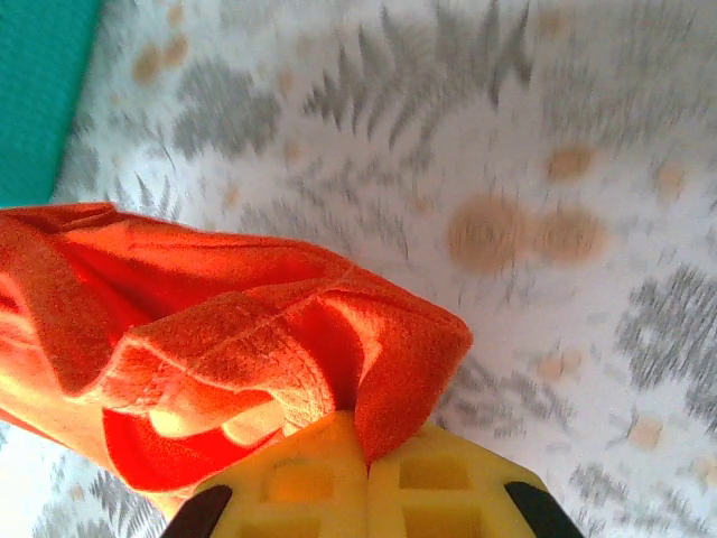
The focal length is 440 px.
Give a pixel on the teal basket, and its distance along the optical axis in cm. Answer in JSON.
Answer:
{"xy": [39, 79], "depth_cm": 42.0}

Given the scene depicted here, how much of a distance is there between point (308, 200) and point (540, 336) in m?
0.172

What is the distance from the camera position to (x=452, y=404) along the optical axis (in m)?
0.240

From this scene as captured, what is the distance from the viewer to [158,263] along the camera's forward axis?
0.112m

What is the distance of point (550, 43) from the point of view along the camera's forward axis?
237 mm

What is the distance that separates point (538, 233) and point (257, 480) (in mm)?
203

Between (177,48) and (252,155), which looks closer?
(252,155)

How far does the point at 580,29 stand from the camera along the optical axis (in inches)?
9.08

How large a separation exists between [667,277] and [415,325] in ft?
0.580

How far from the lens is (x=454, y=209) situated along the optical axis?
253mm

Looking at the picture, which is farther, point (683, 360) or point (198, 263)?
point (683, 360)

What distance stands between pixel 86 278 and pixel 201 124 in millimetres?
286

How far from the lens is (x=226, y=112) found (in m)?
0.351

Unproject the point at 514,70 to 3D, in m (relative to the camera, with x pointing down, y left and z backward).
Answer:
(-0.112, -0.086, -0.245)

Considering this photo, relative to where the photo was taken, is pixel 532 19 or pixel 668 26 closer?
pixel 668 26

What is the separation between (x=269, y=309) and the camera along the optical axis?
0.280 feet

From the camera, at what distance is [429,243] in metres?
0.257

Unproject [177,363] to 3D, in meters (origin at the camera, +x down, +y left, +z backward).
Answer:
(0.019, 0.036, -0.086)
